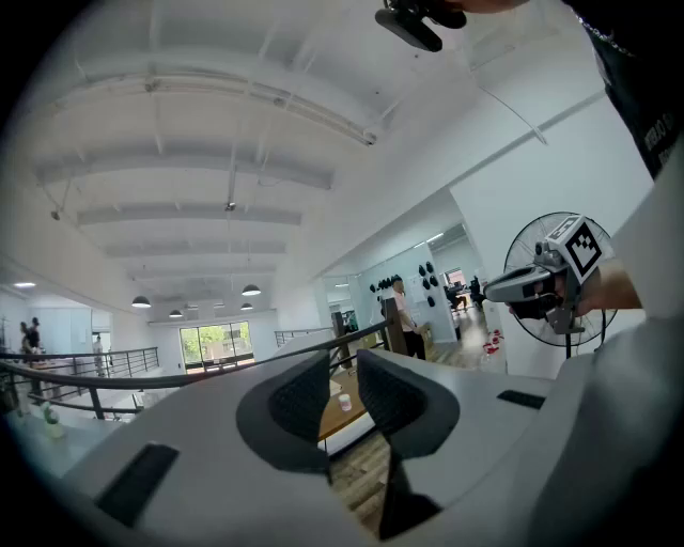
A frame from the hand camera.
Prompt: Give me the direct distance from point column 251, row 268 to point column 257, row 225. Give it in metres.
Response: 2.30

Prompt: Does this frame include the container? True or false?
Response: True.

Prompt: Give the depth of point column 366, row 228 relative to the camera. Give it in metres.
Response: 2.22

